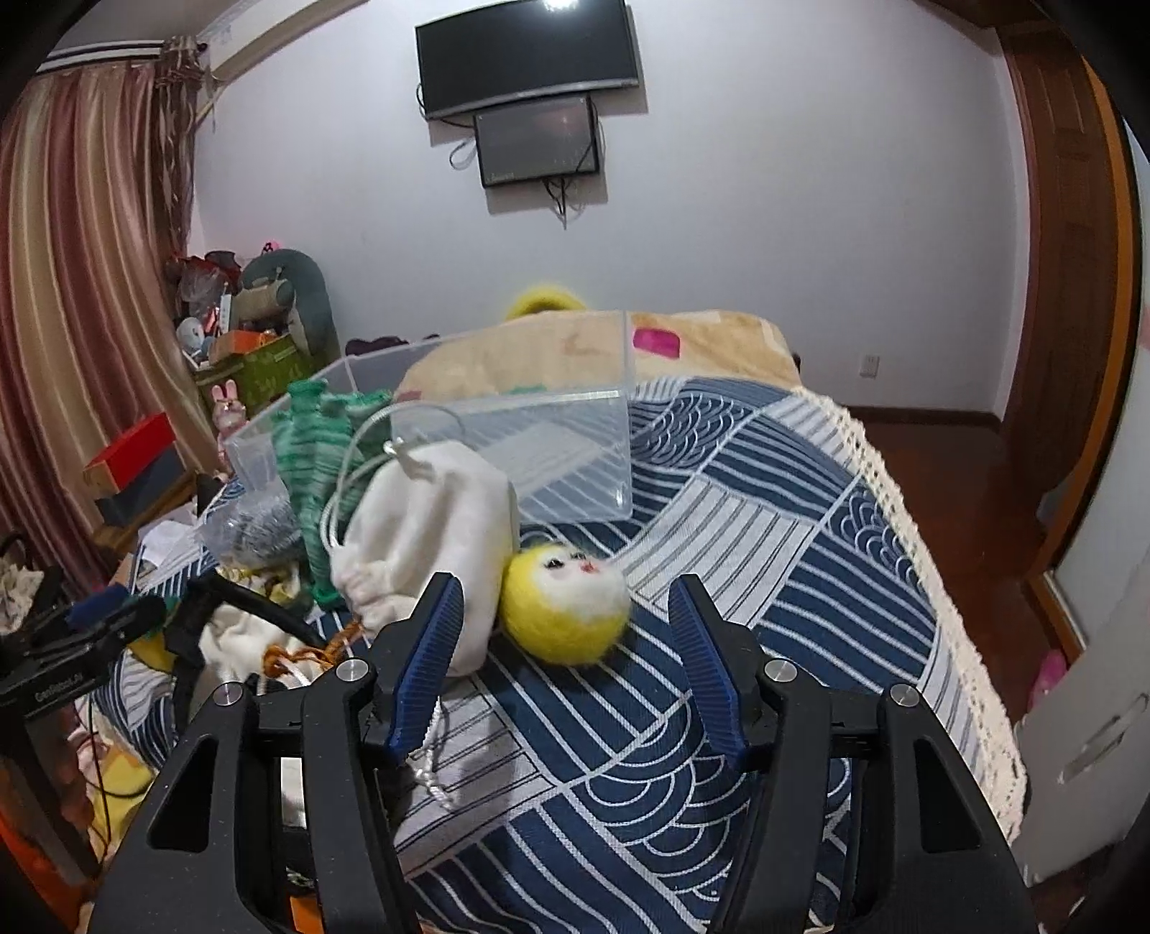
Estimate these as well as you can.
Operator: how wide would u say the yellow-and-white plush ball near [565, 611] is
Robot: 4.5 centimeters.
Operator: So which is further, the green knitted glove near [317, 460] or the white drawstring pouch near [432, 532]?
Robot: The green knitted glove.
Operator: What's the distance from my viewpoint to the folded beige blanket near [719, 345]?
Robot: 73.9 centimeters.
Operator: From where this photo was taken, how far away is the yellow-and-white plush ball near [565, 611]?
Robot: 13.8 centimeters.
